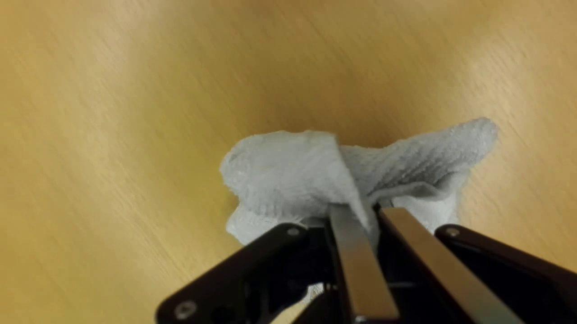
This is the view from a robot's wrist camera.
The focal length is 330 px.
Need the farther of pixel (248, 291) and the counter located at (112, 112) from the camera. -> counter located at (112, 112)
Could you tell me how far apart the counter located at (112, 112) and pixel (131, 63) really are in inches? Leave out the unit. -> 2.1
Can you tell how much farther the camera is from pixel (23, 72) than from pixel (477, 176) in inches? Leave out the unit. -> 2.1
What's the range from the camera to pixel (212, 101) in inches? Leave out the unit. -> 12.7
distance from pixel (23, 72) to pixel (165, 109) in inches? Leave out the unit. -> 6.3
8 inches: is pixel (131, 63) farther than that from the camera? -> Yes
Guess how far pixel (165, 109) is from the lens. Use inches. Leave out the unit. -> 12.9
